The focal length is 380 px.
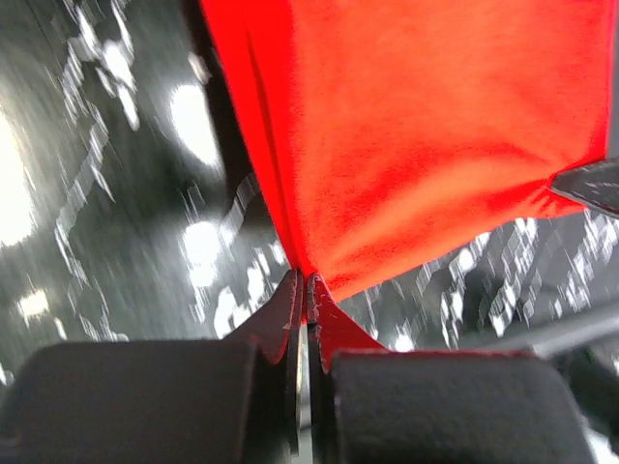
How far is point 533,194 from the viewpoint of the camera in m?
0.240

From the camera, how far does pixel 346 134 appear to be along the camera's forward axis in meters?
0.176

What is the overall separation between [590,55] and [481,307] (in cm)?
19.1

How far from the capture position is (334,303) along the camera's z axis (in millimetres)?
110

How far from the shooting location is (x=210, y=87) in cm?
16.2

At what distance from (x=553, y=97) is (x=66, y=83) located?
0.834ft

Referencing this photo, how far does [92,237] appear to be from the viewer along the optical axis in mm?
163

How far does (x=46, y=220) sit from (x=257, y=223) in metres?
0.091

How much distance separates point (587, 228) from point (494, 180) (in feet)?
0.617

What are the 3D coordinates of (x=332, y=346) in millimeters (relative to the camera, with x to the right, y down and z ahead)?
(4, 22, 75)

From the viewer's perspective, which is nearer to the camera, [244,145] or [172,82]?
[172,82]

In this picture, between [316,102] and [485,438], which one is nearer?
[485,438]

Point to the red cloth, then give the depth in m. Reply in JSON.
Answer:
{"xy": [416, 135], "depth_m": 0.190}

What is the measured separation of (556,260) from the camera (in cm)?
33.5

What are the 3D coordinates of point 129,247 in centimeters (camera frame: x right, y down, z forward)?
(-8.3, 0.6, 17.2)

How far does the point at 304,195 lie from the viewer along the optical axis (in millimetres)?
171

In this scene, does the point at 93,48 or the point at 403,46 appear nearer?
the point at 93,48

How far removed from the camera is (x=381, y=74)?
17.4cm
